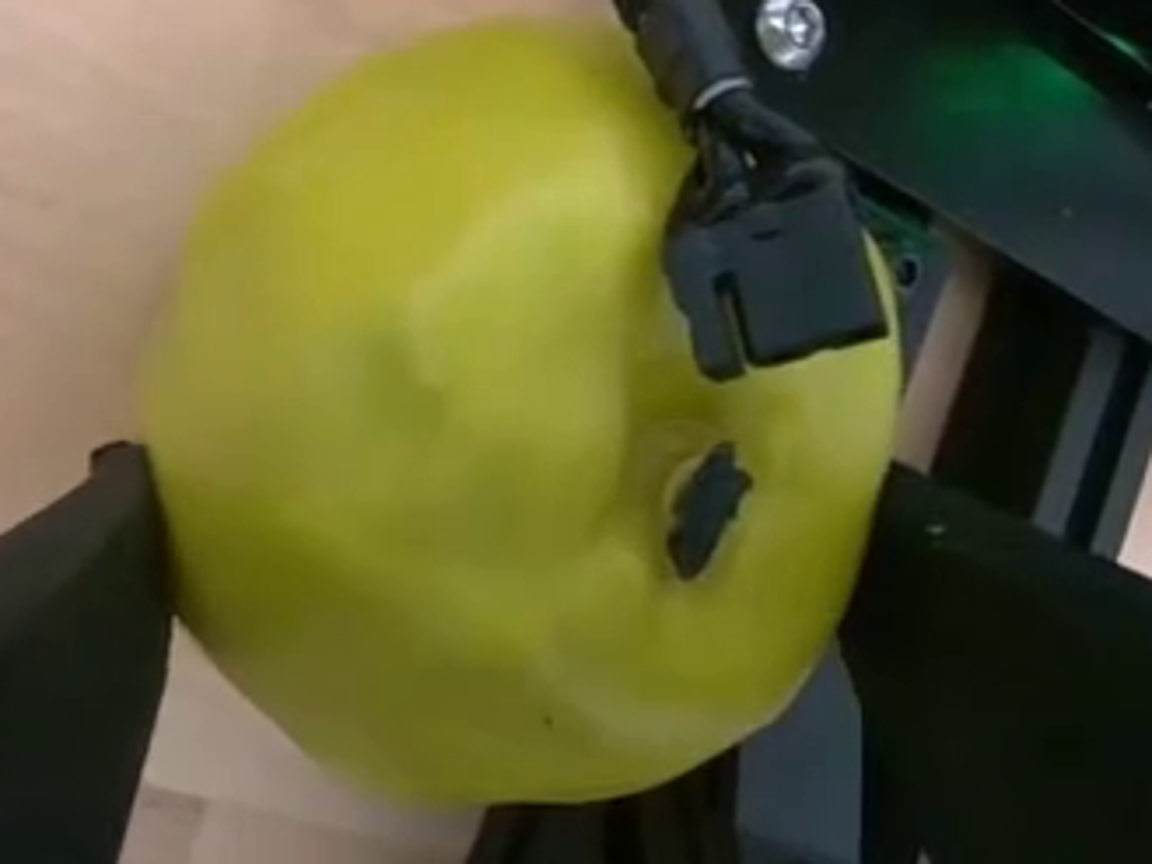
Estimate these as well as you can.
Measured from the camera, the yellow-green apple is 76 mm away.
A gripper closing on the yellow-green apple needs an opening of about 61 mm.
